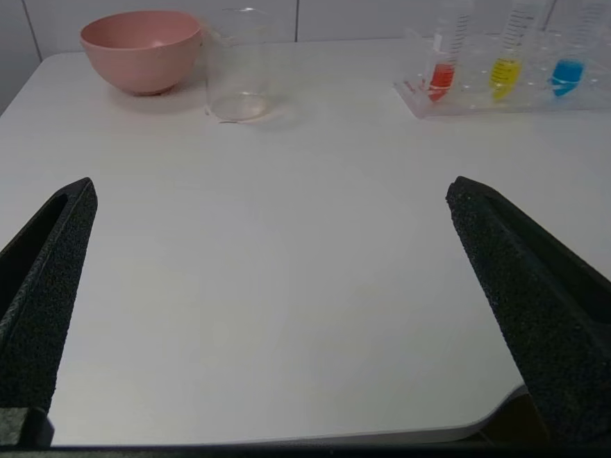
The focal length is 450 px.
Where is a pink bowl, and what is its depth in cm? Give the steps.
Position in the image: (137, 61)
Opposite edges: (86, 52), (197, 52)
Span in pixels = 197 - 86 = 111 px
Physical span ~ 12.8 cm
Distance = focal length * physical span / span in pixels = 450 * 12.8 / 111 = 51.9 cm
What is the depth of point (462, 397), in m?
0.261
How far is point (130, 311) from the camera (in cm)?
31.8
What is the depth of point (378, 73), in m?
0.577
